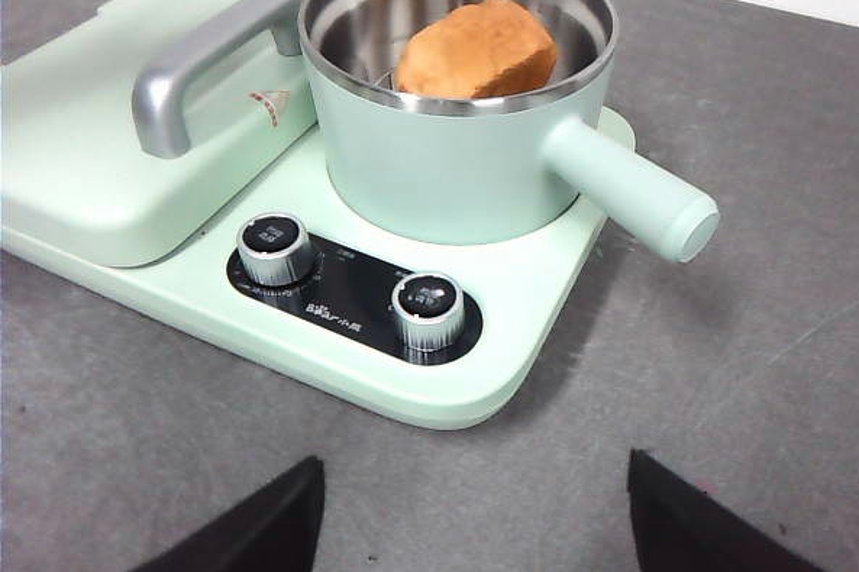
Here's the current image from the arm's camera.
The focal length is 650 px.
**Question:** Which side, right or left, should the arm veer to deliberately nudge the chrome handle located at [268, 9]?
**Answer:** left

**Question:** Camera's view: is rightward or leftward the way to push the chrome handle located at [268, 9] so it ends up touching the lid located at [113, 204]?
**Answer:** leftward

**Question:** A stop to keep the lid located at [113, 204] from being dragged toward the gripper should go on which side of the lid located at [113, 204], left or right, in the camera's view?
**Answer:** right

